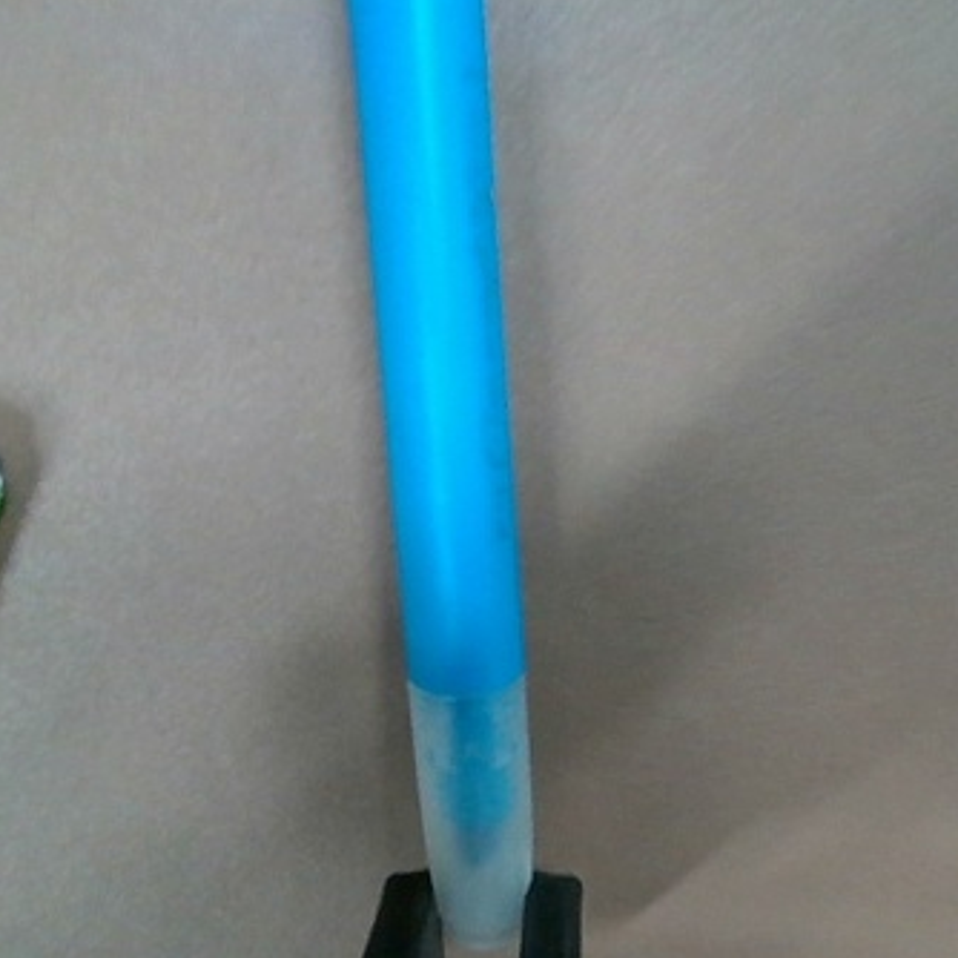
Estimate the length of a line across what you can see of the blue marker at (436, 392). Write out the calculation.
Actual size ≈ 1.4 cm
Edges: (386, 396), (506, 388)
Size in pixels = √((506 - 386)² + (396 - 388)²) = 120 px
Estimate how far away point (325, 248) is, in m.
0.141
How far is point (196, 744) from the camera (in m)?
0.155
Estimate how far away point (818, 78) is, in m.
0.143
